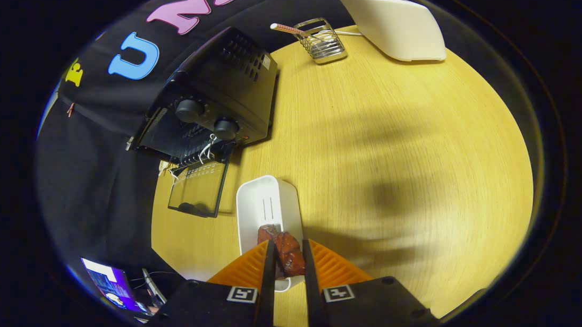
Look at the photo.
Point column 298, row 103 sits 29.1 cm from the camera.
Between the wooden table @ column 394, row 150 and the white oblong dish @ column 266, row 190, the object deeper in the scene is the white oblong dish.
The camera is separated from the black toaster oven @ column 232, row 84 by 21.5 cm.
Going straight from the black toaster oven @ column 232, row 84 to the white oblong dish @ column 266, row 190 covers 18.2 cm.
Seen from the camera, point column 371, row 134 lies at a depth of 19.9 cm.
